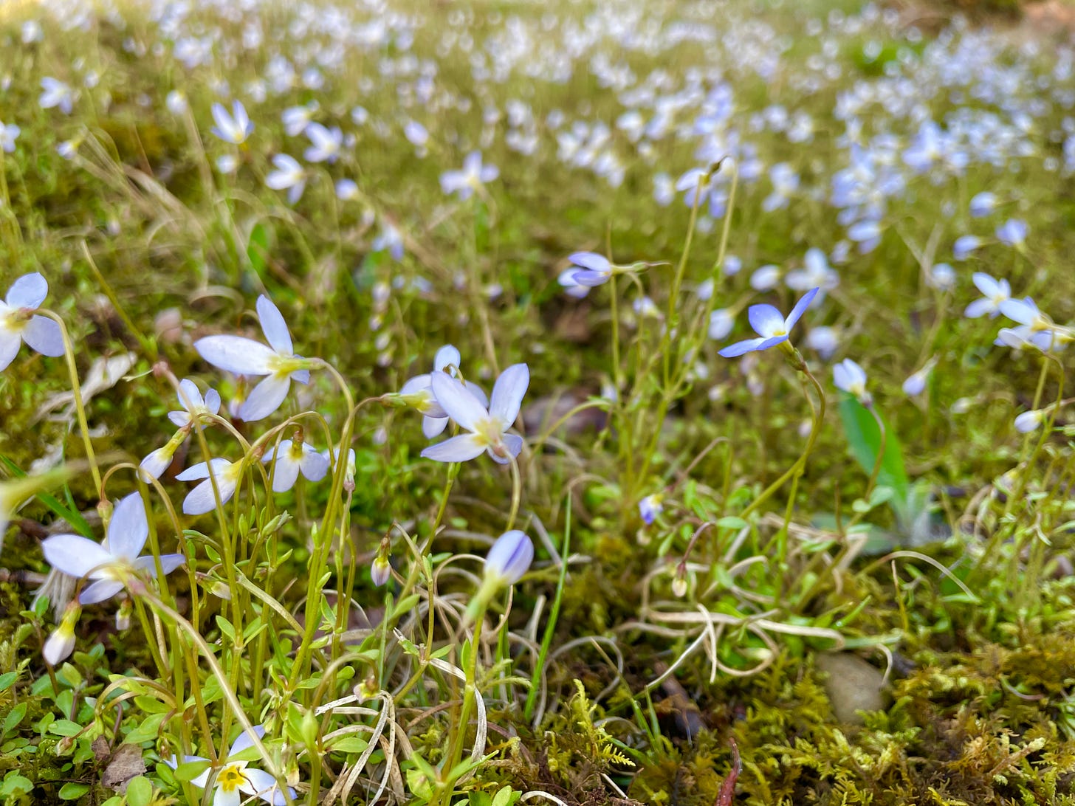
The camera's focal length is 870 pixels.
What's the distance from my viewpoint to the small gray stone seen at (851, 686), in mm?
About 116 millimetres from the camera.
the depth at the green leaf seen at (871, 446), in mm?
The green leaf seen at (871, 446) sits about 140 millimetres away.
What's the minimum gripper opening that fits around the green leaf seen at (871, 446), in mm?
Looks like 8 millimetres.
